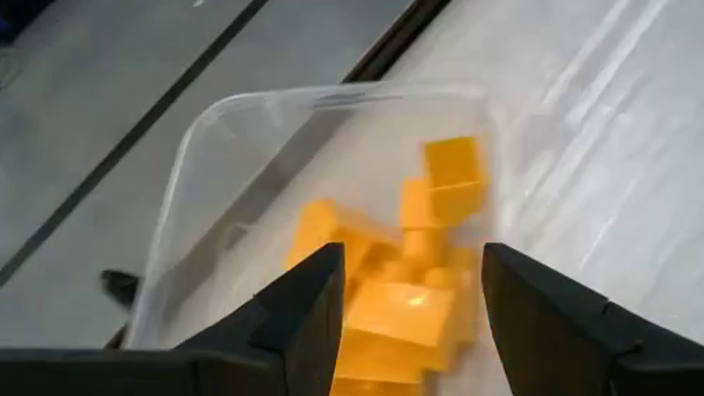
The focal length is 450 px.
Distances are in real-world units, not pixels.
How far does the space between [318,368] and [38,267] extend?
1.908 meters

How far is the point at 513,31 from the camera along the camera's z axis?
412mm

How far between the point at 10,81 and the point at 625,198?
100.99 inches

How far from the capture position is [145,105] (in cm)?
177.3

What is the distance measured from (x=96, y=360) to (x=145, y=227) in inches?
64.95

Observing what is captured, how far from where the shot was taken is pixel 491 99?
0.391 metres

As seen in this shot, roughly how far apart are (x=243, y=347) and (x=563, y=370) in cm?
5.0

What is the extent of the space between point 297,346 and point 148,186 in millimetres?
1698

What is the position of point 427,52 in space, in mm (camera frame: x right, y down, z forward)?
(73, -140, 430)

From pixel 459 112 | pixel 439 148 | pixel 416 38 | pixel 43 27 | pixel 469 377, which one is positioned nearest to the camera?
pixel 439 148

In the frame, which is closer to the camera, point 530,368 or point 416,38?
point 530,368

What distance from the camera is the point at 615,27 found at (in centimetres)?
38.3

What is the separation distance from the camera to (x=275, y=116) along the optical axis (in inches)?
11.90

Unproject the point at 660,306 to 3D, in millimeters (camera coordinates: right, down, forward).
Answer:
(206, 72, 295)

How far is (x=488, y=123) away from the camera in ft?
1.257

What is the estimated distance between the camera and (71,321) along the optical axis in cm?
148.4

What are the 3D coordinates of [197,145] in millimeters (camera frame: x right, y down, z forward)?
(-100, -34, 295)

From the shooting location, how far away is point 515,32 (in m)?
0.410

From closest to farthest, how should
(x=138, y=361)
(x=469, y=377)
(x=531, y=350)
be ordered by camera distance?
(x=138, y=361) < (x=531, y=350) < (x=469, y=377)

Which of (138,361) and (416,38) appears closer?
(138,361)

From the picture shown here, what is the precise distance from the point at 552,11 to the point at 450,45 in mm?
96

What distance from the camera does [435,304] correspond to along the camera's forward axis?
0.269 metres
